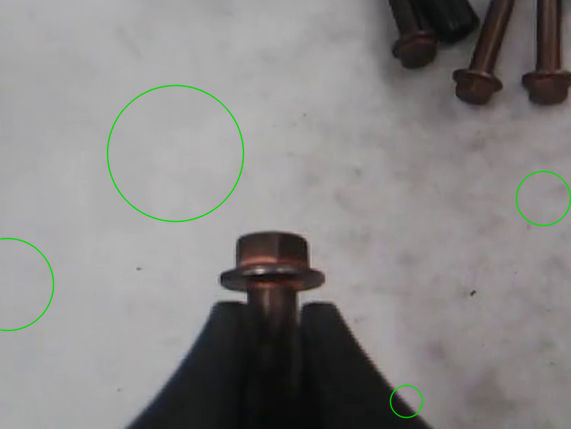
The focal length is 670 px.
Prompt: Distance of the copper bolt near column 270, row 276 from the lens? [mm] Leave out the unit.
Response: 111

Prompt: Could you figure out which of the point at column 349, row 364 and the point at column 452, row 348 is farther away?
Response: point at column 452, row 348

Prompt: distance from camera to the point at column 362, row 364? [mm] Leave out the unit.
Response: 96

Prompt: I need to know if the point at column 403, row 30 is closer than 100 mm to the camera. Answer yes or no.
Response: No

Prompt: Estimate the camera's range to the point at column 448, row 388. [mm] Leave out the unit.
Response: 284

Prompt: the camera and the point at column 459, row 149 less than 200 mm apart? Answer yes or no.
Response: No

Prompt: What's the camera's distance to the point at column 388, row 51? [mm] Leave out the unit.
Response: 299

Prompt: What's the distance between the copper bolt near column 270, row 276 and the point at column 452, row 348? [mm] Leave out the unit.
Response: 193

